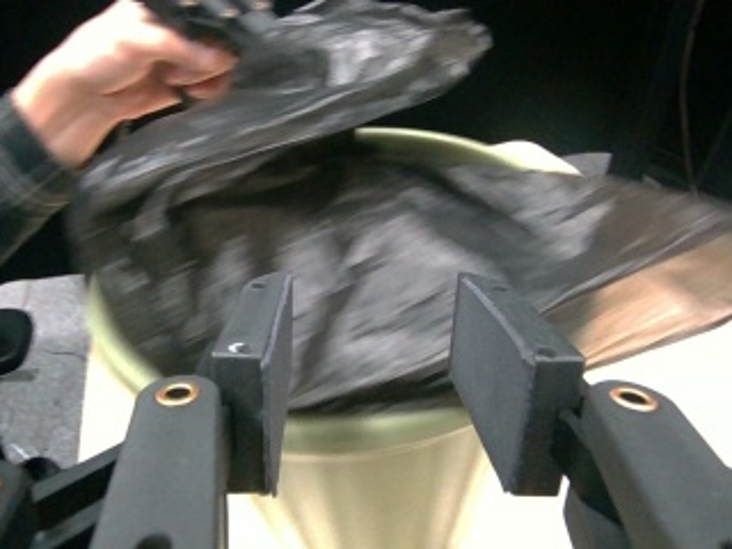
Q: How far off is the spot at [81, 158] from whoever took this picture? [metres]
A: 0.317
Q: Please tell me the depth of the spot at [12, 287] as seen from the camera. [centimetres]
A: 161.1
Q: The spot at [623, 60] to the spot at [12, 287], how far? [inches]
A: 80.5
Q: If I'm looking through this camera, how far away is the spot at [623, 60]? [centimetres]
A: 144.4
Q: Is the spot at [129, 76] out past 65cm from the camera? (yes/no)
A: No.
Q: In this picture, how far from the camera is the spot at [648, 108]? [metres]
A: 1.455
